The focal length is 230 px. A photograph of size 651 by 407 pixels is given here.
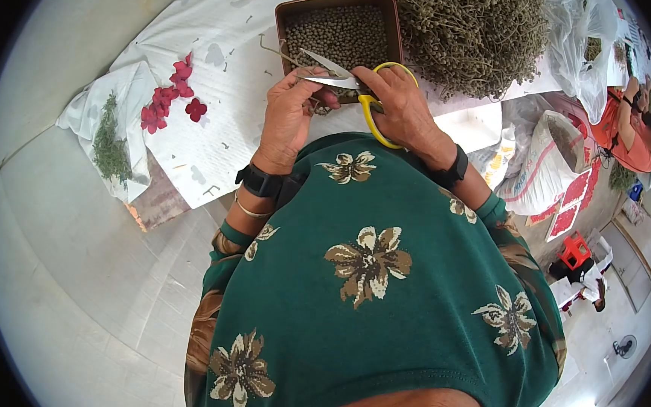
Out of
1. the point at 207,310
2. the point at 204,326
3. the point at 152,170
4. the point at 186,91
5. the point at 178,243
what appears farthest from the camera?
the point at 178,243

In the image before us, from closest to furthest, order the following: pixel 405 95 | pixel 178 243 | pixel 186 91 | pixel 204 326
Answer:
pixel 204 326
pixel 405 95
pixel 186 91
pixel 178 243

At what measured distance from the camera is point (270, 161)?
0.279 metres

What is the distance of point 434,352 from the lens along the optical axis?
0.382ft

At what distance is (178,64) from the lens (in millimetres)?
354

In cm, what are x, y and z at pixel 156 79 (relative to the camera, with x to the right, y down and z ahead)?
(-40.4, -29.2, 37.7)

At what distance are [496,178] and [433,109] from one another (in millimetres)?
935

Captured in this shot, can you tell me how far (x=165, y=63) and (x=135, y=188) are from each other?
0.368m

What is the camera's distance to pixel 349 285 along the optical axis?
6.52 inches

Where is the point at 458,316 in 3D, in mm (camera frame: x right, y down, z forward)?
(95, 82, 133)

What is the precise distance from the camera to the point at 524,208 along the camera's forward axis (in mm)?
1139

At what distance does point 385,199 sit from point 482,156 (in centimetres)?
113.2

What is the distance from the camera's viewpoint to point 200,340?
0.163m

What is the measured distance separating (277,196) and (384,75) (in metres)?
0.213

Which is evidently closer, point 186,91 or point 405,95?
point 405,95

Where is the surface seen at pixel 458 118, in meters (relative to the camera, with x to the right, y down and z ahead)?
(0.819, -0.528, 1.186)

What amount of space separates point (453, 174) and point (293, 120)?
0.710 ft

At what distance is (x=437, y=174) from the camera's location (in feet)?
0.941

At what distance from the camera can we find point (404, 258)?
17.2 centimetres

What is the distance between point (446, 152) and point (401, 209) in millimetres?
124

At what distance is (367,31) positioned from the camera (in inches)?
13.13

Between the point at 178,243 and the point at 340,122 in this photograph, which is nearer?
the point at 340,122

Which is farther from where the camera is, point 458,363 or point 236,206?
point 236,206
